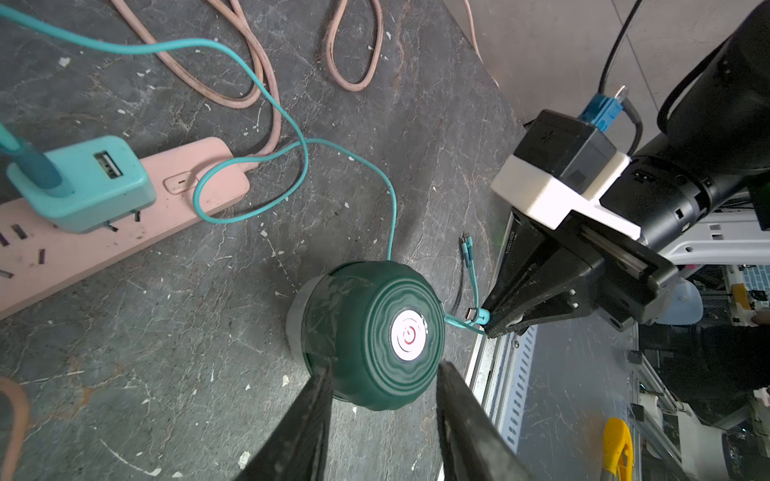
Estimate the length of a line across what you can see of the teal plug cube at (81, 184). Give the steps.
True size: about 4.0 cm
Opposite edges: (69, 146), (96, 227)
Size in the image = sqrt((96 - 69)^2 + (227 - 146)^2) = 85 px
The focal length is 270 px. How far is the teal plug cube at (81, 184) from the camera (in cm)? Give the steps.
Distance from the camera = focal length * true size / size in the image = 270 * 4.0 / 85 = 12.7 cm
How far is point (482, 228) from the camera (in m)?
0.409
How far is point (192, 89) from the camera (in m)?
0.216
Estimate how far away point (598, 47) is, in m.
0.467
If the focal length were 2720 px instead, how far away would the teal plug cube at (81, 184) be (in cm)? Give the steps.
Distance from the camera = focal length * true size / size in the image = 2720 * 4.0 / 85 = 128.0 cm
